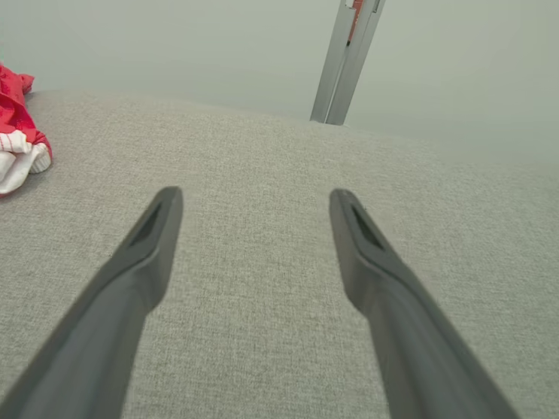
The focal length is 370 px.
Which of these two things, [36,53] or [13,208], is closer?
[13,208]

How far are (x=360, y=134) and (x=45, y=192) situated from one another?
34.5cm

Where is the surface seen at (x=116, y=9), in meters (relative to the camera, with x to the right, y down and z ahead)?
(-0.306, -0.380, 0.633)

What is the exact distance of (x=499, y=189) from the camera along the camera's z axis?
1.284 ft

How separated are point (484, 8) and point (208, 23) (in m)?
0.500

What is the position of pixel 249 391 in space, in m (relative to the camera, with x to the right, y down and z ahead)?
(-0.015, 0.089, 0.185)

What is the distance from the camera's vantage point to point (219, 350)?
0.196m

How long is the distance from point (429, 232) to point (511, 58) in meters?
0.595

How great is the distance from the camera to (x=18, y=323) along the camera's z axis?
182mm

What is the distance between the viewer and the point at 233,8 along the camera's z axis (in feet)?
2.095

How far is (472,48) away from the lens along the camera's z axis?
2.261 feet

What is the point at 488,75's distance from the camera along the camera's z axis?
2.360 feet

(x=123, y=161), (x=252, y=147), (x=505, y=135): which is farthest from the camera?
(x=505, y=135)

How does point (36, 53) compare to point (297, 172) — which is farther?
point (36, 53)

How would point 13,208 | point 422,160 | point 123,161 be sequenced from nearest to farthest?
1. point 13,208
2. point 123,161
3. point 422,160

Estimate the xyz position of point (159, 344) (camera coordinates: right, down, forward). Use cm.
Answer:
(-6.3, 7.0, 19.1)

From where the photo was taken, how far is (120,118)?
0.364m

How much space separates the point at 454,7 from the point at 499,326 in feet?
2.024

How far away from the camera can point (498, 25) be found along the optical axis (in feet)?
2.180

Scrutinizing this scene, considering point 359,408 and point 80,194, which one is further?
point 80,194

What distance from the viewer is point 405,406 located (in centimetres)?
6.6

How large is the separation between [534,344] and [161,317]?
224 mm

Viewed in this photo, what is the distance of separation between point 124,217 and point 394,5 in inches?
24.62
